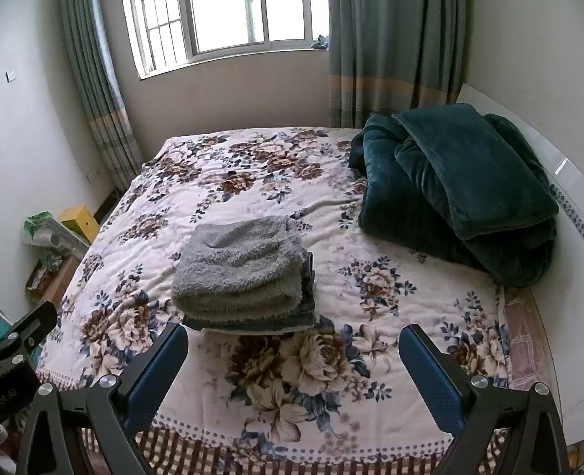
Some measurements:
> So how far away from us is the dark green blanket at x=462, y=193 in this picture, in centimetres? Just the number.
66.0
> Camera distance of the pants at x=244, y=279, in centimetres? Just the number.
50.2
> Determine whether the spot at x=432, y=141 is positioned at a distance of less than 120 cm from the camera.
Yes
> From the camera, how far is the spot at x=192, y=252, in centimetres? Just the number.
57.1
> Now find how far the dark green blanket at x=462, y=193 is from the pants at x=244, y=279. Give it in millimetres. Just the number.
677
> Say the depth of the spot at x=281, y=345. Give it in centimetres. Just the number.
64.4
